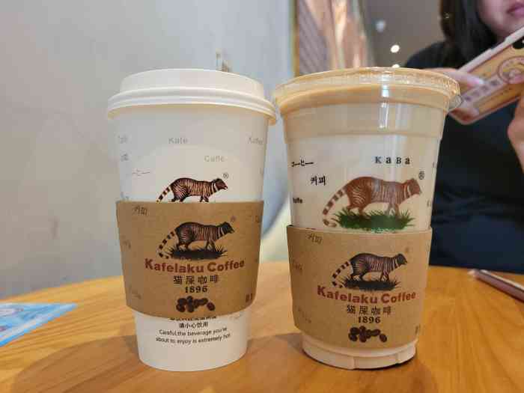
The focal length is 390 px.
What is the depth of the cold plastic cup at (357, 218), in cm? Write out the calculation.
Edge pixels: (366, 67), (366, 369)
Actual span ≈ 18.1 cm
Span in the image = 369 - 67 = 302 px
Depth = focal length × actual span / span in the image = 390 × 18.1 / 302 = 23.4 cm
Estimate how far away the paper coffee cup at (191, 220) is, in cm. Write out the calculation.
Edge pixels: (191, 68), (191, 370)
Actual span ≈ 17.6 cm
Span in the image = 370 - 68 = 302 px
Depth = focal length × actual span / span in the image = 390 × 17.6 / 302 = 22.7 cm
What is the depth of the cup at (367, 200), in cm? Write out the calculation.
Edge pixels: (366, 67), (366, 369)
Actual span ≈ 18.1 cm
Span in the image = 369 - 67 = 302 px
Depth = focal length × actual span / span in the image = 390 × 18.1 / 302 = 23.4 cm
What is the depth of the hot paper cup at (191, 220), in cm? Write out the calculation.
Edge pixels: (191, 68), (191, 370)
Actual span ≈ 17.6 cm
Span in the image = 370 - 68 = 302 px
Depth = focal length × actual span / span in the image = 390 × 17.6 / 302 = 22.7 cm
